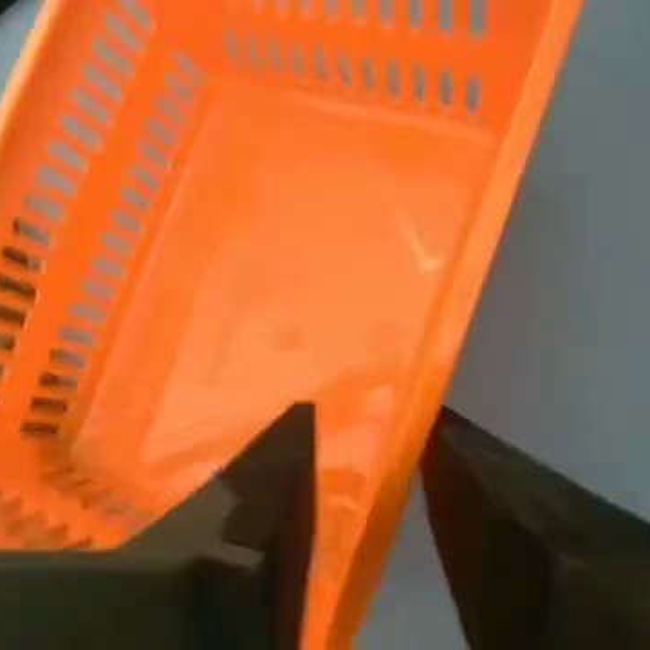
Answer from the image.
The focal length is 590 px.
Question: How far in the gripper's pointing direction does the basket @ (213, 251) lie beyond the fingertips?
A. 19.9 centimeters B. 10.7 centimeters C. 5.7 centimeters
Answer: C

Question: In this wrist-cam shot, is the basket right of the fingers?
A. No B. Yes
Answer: A

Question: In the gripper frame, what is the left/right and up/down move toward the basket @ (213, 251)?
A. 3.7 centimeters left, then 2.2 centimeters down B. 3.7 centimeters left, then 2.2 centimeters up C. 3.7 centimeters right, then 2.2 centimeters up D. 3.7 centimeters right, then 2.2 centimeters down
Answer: B

